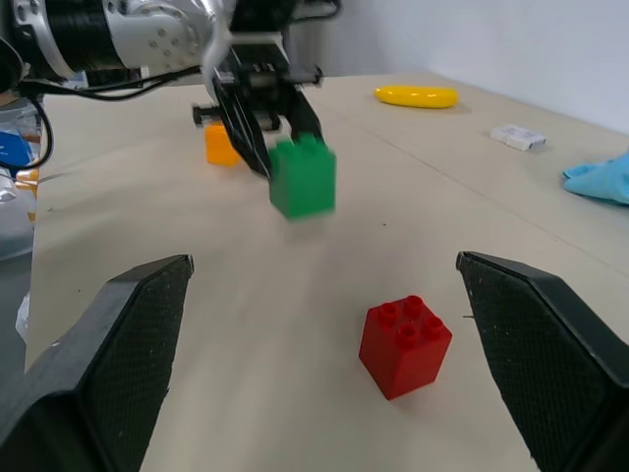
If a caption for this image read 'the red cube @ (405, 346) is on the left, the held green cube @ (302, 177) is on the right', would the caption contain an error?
Yes
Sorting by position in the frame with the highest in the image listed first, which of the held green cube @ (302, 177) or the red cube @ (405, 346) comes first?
The held green cube
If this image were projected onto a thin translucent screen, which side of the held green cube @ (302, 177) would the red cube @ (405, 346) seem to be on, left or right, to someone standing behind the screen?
Left
